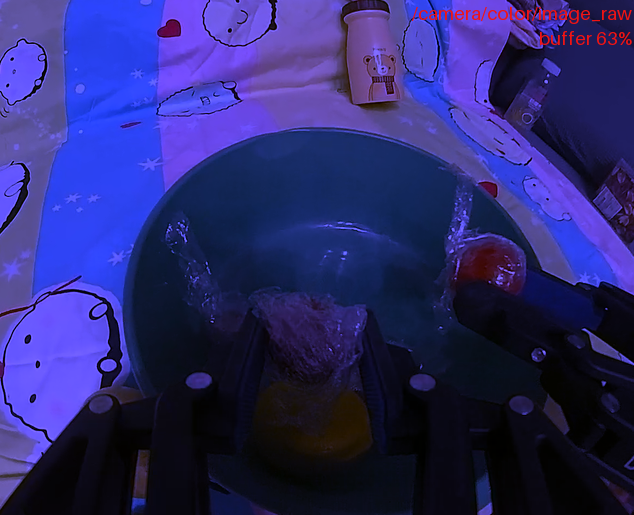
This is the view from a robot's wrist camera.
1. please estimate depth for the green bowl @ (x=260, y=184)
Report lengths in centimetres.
roughly 19.7 cm
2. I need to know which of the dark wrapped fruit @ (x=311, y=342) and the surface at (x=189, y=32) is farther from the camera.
the surface at (x=189, y=32)
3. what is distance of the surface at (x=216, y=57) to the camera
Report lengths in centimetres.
roughly 31.9 cm
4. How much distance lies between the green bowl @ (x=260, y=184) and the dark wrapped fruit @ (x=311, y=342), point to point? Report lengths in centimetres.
roughly 12.2 cm
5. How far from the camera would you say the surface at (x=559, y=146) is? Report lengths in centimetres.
roughly 52.0 cm
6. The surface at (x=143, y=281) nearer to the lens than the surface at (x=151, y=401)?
no
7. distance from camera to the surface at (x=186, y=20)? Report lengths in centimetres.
roughly 28.2 cm
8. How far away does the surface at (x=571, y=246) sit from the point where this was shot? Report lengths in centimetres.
roughly 31.5 cm
